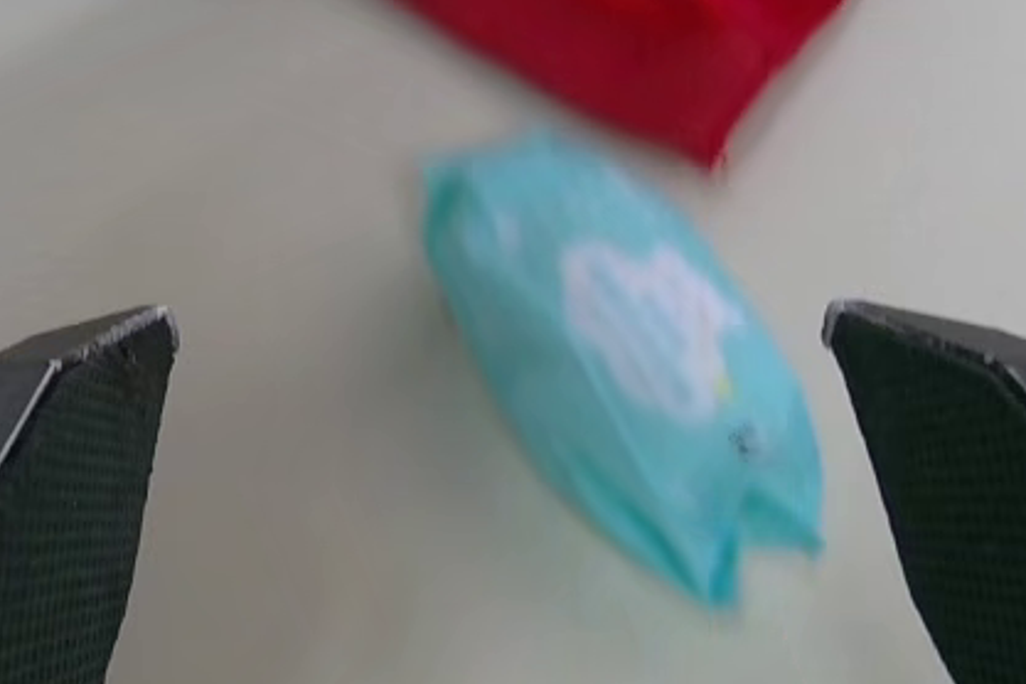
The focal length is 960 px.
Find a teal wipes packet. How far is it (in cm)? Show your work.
Pixel: (648, 394)
Opposite edges: (495, 149), (744, 547)
Span in the image = √((744 − 495)² + (547 − 149)²) = 469 px
Real span ≈ 9.1 cm
Distance = focal length × real span ÷ span in the image = 960 × 9.1 ÷ 469 = 18.6 cm
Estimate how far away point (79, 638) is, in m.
0.073
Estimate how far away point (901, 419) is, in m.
0.088
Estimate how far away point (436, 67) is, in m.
0.253
